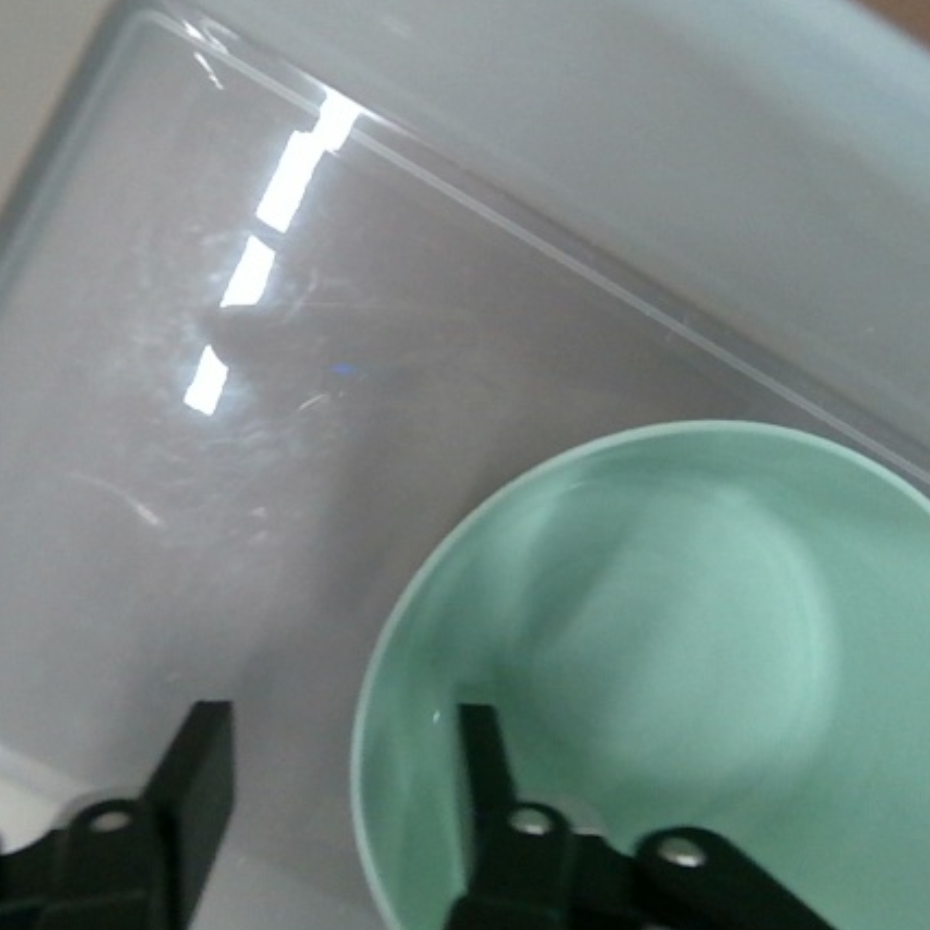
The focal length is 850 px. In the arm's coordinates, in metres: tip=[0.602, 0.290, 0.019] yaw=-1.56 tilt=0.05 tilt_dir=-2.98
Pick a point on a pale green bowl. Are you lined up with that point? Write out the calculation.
Pale green bowl: at (717, 661)
Spot straight below the gripper: (343, 748)
Offset right in the image ≈ 0.082 m
Offset up in the image ≈ 0.006 m
Image right, in the arm's axes = (cos(yaw), sin(yaw)) = (cos(-1.56), sin(-1.56)) = (0.011, -1.000)
Image up, in the arm's axes = (-sin(yaw), cos(yaw)) = (1.000, 0.011)
Move = offset right × image right + offset up × image up = 0.082 × (0.011, -1.000) + 0.006 × (1.000, 0.011) = (0.007, -0.082) m
New position = tip + move = (0.602, 0.290) + (0.007, -0.082) = (0.609, 0.208) m
Length of the move = √(0.007² + (-0.082)²) = 0.082 m
Lined up (within 0.02 m)? 0.082 ≥ 0.02, so no
